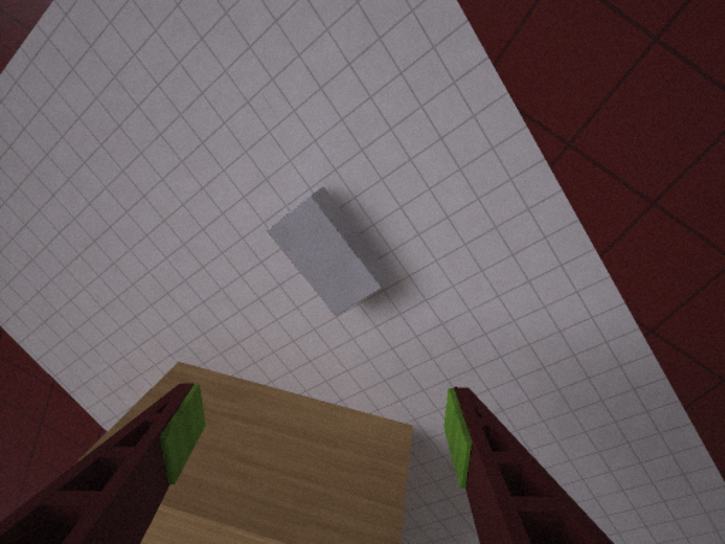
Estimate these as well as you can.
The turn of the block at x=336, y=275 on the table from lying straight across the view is 52 degrees.
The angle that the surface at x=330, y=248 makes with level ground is 0 degrees.
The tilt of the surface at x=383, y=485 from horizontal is 90 degrees.
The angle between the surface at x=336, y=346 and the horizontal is 0 degrees.
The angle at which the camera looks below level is 65 degrees.
